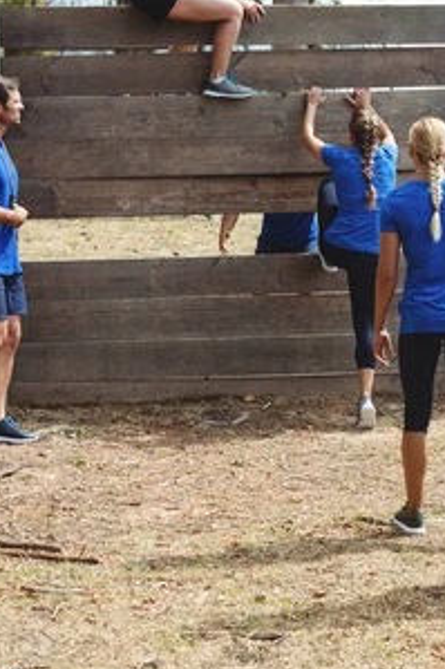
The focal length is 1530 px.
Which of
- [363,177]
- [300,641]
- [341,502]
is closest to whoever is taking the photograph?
[300,641]

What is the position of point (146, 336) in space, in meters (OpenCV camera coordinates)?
(-0.47, 0.01, 9.55)

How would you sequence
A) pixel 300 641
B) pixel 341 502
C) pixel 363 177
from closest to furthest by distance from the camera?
pixel 300 641, pixel 341 502, pixel 363 177

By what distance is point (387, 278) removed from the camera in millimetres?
6378

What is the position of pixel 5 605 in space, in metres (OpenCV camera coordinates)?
(-0.78, 0.97, 5.61)

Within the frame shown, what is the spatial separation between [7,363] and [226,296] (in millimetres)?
1730

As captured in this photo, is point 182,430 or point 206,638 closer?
point 206,638

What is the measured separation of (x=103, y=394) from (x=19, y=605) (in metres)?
4.00

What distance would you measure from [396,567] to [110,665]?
1538mm

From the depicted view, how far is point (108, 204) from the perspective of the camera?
30.9 feet

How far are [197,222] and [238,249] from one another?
253cm

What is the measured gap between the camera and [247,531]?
6.77 metres

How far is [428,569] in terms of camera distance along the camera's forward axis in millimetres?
6088

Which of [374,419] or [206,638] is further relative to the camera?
[374,419]

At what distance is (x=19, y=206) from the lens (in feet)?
28.3

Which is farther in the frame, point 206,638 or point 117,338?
point 117,338

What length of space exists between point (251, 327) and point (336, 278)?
620 millimetres

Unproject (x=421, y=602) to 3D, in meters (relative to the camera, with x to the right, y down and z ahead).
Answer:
(0.72, 0.97, 5.64)

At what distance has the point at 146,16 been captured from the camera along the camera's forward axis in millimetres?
9246

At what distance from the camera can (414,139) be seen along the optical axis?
20.2 feet

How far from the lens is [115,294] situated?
948 cm

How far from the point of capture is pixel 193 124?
30.9 feet

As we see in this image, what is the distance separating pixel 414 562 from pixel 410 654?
1114 millimetres
